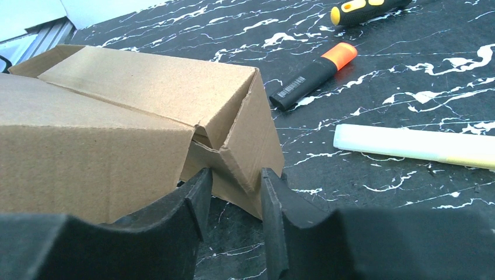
Q: What's the along-axis gap between the gripper tips and the black marker located at (312, 77)? Answer in cm. Just the number.
A: 13.1
Q: How far away along the pointing direction is the pale stick located at (414, 146) from the gripper fingertips? Answer in cm. Just the number.
A: 3.3
Q: The pale stick located at (414, 146), left of the hand or right of it?
A: right
Q: Which way should the end effector shift to line up with the black marker located at (312, 77), left or right?
A: right
